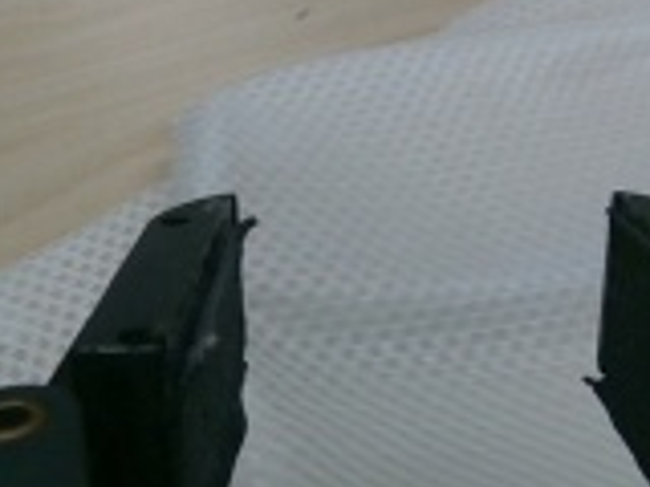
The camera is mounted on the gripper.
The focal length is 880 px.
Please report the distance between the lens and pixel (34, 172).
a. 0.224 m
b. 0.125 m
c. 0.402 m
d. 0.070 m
a. 0.224 m
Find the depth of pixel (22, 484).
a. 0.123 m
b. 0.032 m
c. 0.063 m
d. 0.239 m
c. 0.063 m
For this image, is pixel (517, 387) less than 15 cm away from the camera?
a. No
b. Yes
a. No
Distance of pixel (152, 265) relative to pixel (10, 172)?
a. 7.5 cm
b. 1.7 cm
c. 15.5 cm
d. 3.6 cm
c. 15.5 cm
